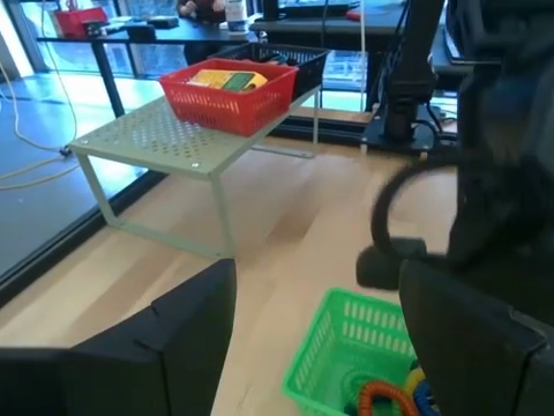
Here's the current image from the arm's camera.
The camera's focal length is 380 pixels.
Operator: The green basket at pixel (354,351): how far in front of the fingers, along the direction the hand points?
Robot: 19.8 cm.
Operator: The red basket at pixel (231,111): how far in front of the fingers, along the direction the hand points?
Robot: 35.3 cm.
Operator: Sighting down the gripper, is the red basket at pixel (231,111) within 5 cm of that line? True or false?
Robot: False.
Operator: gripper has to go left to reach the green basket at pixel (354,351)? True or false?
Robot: False.
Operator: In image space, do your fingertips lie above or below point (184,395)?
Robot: Above.
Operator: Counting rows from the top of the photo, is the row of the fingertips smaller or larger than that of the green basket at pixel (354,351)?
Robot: Smaller.
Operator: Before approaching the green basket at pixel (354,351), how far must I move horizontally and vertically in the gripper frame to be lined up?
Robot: Right 5.9 cm / down 19.6 cm.
